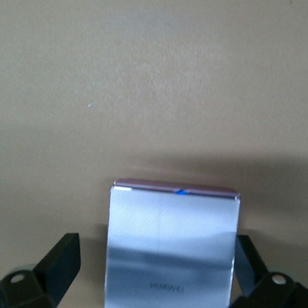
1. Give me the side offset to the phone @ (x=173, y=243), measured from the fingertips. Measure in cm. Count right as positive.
+0.8
